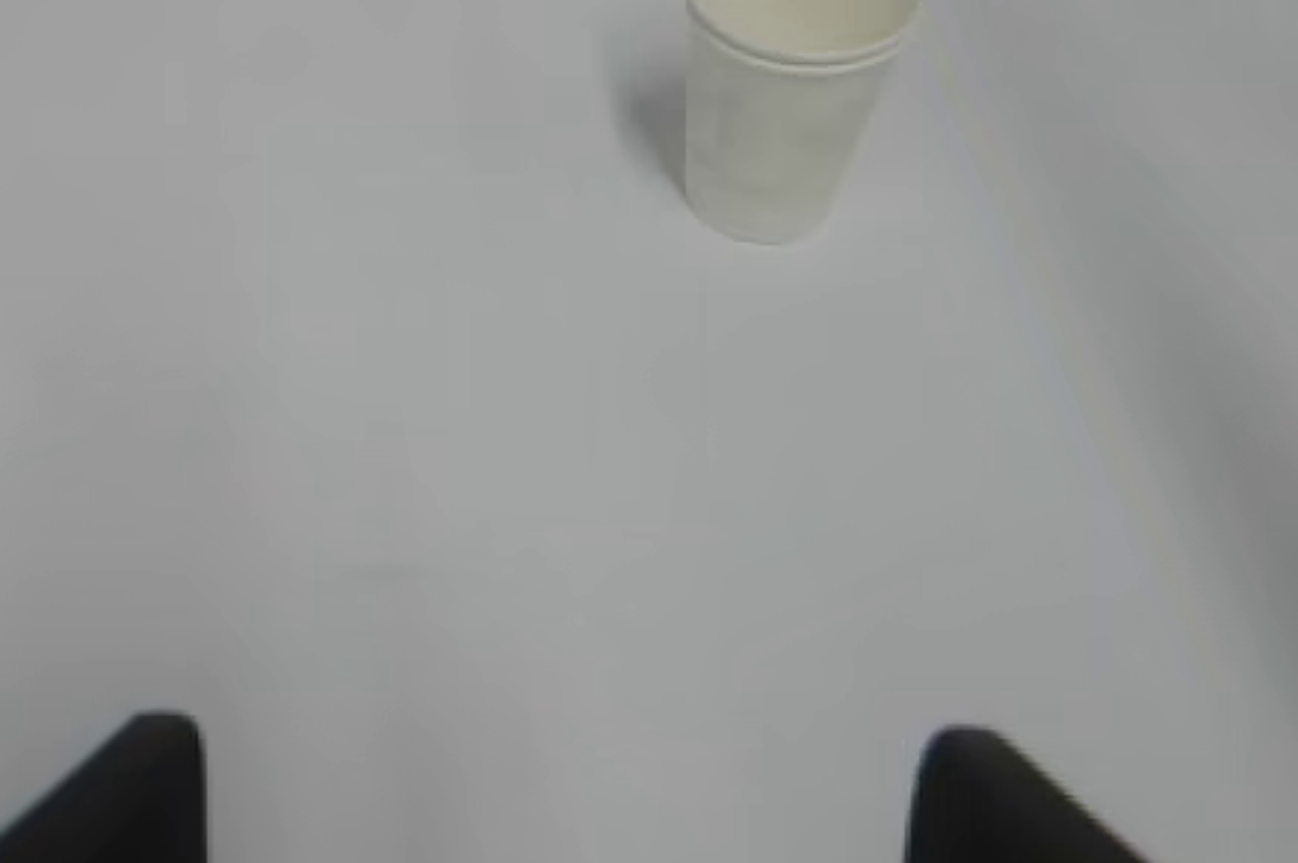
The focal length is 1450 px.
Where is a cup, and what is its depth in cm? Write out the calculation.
Location: (802, 10)
Opposite edges: (691, 40), (864, 117)
Span in pixels = √((864 - 691)² + (117 - 40)²) = 189 px
True span ≈ 5.9 cm
Distance = focal length × true span / span in pixels = 1450 × 5.9 / 189 = 45.3 cm
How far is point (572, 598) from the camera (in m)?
0.397
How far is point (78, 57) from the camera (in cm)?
53.5
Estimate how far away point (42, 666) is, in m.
0.375
